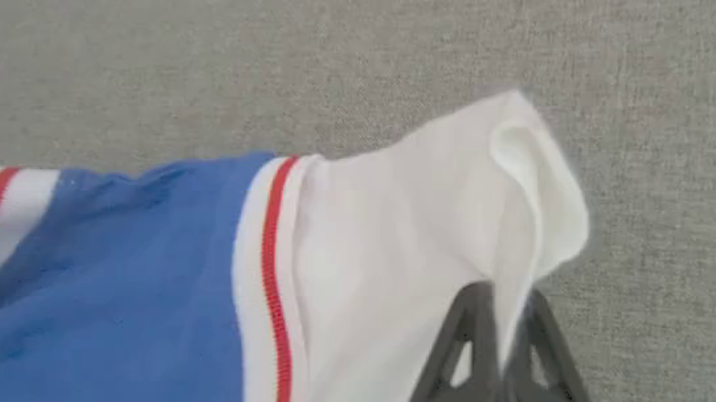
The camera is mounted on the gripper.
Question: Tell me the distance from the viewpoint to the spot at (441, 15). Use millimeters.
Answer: 214 mm

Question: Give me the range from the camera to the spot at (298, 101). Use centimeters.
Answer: 22.2 cm

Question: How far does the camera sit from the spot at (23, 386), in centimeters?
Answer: 20.8 cm

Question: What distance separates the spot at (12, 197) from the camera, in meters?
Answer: 0.208 m

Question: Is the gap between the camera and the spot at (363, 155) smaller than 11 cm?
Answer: No

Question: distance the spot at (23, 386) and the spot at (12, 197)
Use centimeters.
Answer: 5.6 cm

